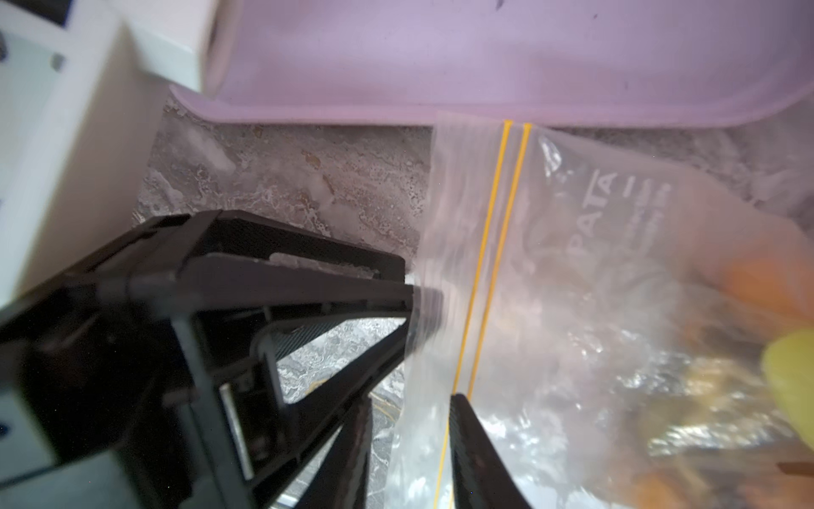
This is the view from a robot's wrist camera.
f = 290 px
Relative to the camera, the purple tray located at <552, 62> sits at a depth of 11.4 cm.
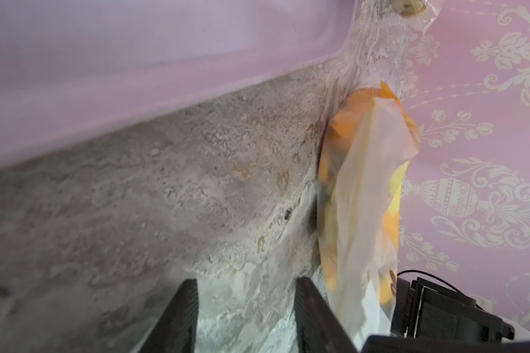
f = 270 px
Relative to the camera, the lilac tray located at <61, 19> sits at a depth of 5.5 cm.
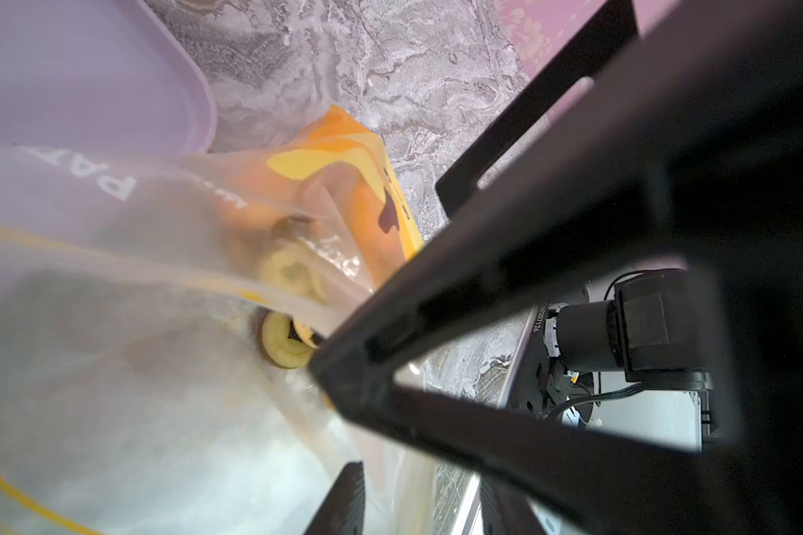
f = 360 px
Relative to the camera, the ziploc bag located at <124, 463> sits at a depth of 13.9 cm.
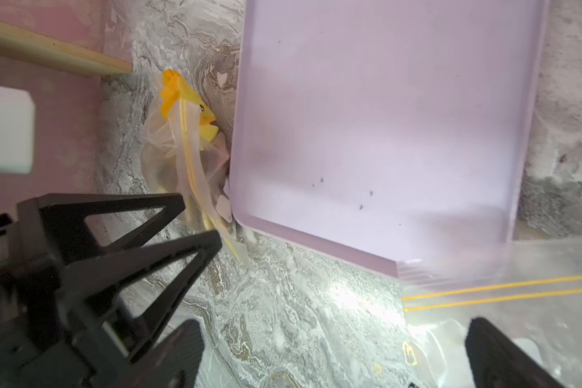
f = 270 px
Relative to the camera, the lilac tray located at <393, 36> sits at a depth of 22.0 cm.
